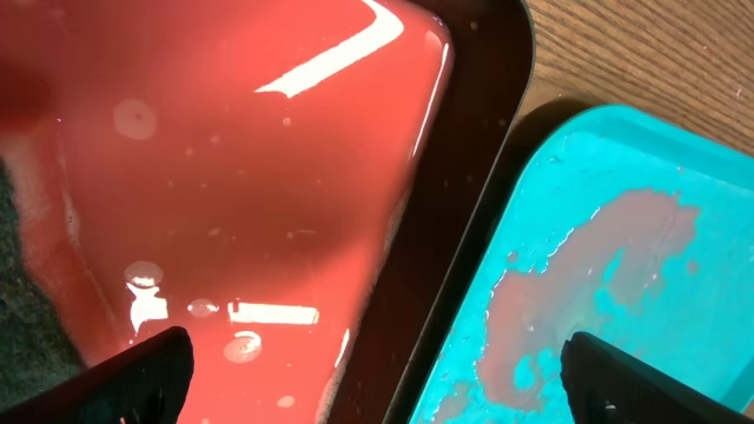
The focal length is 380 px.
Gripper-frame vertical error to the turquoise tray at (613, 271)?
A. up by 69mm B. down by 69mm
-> B
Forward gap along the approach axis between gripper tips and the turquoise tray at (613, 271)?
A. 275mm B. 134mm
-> B
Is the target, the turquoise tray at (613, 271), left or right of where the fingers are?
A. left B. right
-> B
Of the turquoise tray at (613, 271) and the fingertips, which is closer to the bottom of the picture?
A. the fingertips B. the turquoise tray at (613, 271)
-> A
